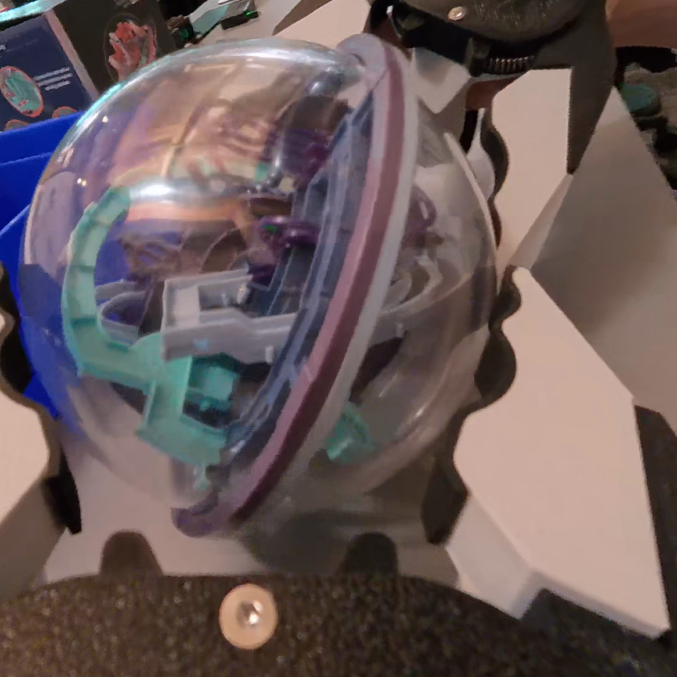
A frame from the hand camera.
The depth of the spot at pixel (306, 55) is 115 mm.
From the viewpoint of this photo, the spot at pixel (319, 216) is 100 mm away.
From the camera's viewpoint, the closer of the spot at pixel (139, 183) and the spot at pixel (15, 575) is the spot at pixel (15, 575).
The depth at the spot at pixel (57, 493) is 66 mm.
